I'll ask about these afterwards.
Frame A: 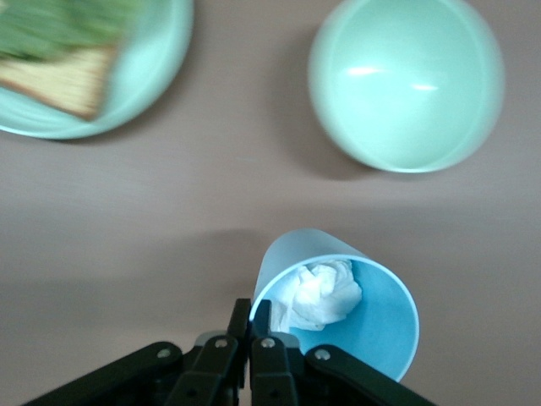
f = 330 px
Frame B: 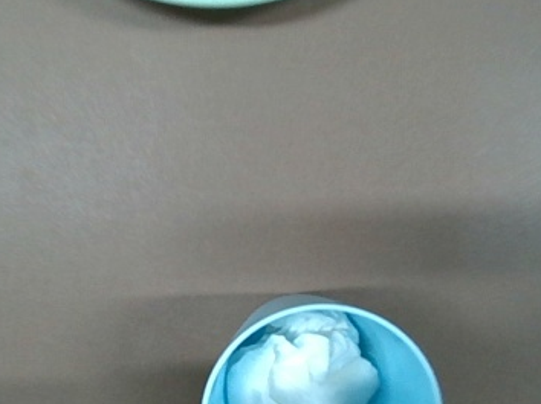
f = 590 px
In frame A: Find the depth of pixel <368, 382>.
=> 0.097 m
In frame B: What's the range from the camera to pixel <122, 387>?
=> 0.261 m
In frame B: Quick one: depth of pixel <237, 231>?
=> 0.265 m
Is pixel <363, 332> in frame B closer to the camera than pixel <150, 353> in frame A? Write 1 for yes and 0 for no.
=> 0
